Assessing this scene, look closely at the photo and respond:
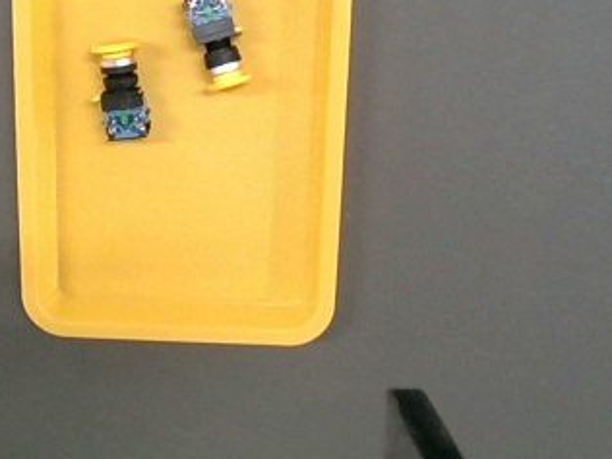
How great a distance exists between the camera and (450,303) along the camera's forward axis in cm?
68.8

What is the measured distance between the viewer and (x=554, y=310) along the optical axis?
0.697 metres

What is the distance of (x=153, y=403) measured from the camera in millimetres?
695

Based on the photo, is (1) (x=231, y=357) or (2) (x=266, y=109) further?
(1) (x=231, y=357)

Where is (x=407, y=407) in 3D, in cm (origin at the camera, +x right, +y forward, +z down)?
(1.8, 14.6, 3.3)

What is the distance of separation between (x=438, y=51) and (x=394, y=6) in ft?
0.171

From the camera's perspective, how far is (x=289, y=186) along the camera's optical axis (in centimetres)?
64.3

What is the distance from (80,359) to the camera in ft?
2.220

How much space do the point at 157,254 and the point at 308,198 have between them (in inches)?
5.52

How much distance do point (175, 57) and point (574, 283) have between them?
1.295 ft

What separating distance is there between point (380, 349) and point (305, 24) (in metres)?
0.295

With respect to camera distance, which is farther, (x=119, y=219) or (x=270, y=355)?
(x=270, y=355)

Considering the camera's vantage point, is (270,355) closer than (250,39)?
No

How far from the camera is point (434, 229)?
66.7 cm

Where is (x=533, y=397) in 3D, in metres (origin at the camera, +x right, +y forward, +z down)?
(0.200, 0.721, 0.148)

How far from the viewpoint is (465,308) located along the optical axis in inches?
27.17

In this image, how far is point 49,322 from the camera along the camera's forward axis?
0.634 meters

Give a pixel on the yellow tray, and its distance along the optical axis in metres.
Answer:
[62,246], 0.641 metres
